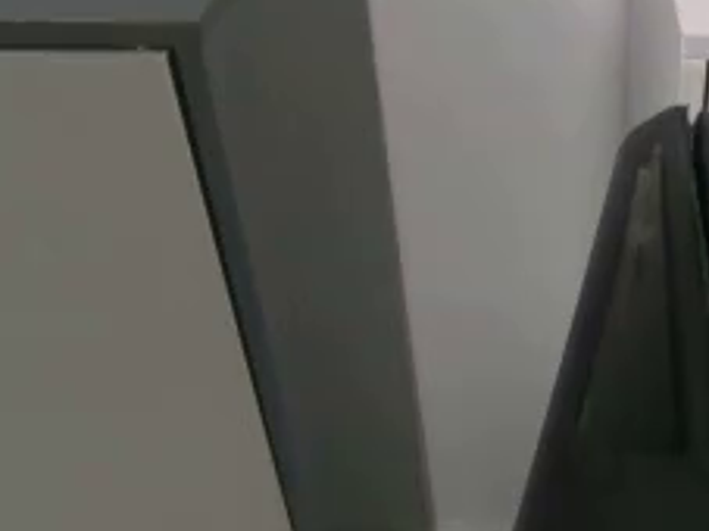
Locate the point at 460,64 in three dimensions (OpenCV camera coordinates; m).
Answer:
(0.075, -0.143, 0.722)

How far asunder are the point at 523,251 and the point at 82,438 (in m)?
0.397

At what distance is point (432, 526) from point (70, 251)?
0.682m

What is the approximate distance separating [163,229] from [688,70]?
0.220m

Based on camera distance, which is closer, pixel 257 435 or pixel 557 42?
pixel 257 435

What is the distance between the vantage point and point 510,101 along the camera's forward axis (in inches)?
28.96

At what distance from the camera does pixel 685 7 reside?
1.200 ft

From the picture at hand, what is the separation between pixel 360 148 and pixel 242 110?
0.253m

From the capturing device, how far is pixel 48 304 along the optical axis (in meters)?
0.486

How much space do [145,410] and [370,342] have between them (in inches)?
8.53

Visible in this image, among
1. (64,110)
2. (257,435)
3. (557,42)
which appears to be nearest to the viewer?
(64,110)

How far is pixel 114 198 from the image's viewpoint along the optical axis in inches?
17.20

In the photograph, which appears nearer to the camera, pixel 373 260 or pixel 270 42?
pixel 270 42

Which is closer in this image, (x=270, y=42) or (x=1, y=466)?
(x=270, y=42)

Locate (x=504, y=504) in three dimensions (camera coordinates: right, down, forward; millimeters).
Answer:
(156, 247, 1071)

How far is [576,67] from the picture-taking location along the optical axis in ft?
2.322

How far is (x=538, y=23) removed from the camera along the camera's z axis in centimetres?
69.0

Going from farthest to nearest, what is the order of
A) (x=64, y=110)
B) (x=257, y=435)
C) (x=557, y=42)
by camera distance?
1. (x=557, y=42)
2. (x=257, y=435)
3. (x=64, y=110)

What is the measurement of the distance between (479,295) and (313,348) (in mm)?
333

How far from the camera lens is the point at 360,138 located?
0.681 m

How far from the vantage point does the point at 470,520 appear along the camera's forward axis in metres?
1.097

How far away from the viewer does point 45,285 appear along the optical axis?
1.570ft

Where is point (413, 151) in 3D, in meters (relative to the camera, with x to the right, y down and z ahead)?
(0.046, -0.086, 0.779)
